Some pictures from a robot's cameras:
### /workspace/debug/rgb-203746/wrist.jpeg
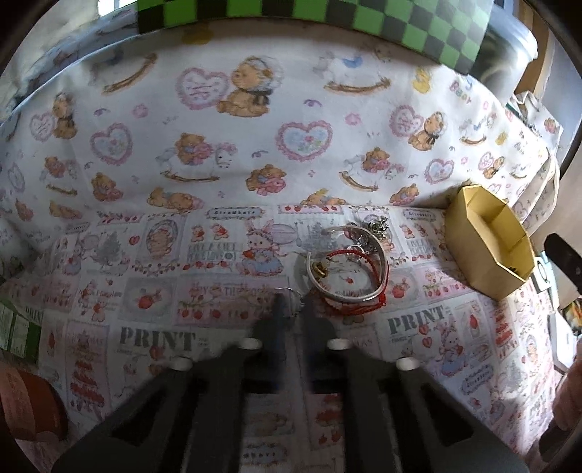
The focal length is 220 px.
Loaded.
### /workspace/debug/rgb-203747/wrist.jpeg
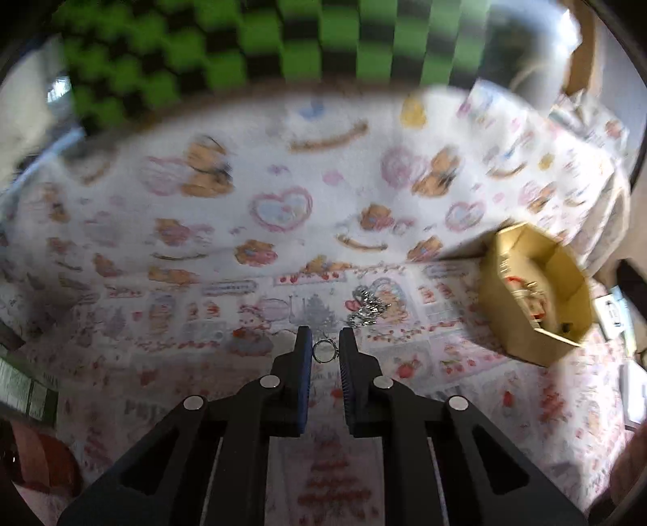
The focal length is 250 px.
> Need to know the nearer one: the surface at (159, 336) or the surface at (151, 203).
surface at (151, 203)
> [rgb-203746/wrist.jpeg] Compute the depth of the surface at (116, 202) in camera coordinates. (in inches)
5.6
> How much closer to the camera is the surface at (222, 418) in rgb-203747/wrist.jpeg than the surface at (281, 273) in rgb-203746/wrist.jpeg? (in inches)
3.3
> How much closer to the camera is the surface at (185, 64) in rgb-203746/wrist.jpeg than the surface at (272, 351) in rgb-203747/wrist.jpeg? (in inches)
2.9
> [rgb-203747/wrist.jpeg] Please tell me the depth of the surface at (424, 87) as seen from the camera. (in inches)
3.4
